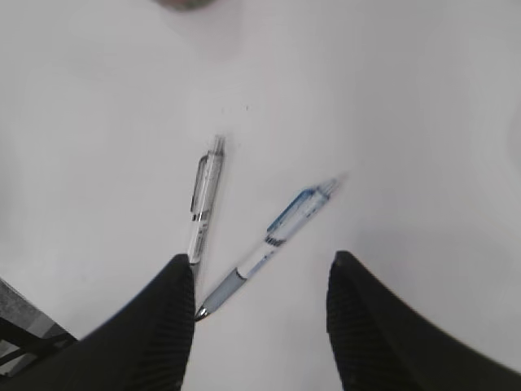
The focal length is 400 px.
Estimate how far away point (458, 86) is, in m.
0.235
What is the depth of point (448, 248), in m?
0.249
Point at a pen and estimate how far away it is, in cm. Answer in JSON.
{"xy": [210, 163], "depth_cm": 27.0}
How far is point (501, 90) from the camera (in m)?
0.229
